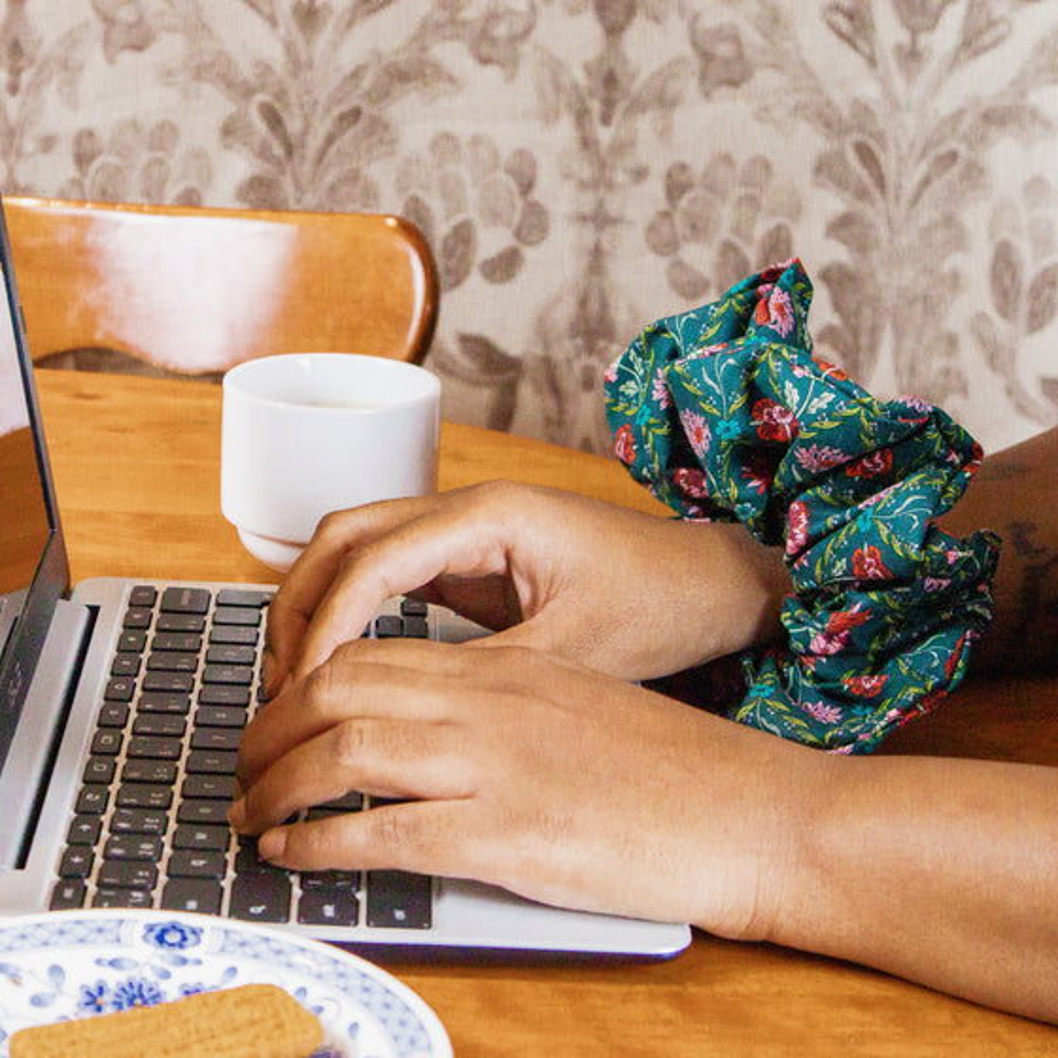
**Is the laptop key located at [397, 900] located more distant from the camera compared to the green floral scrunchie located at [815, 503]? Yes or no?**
No

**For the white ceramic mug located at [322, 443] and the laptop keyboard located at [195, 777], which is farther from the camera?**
The white ceramic mug

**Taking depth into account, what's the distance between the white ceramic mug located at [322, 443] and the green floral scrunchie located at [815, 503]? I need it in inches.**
7.6 inches

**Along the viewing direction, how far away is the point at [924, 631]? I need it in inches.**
27.9 inches

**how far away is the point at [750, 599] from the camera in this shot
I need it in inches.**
29.8 inches

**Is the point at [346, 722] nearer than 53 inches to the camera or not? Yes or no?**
Yes

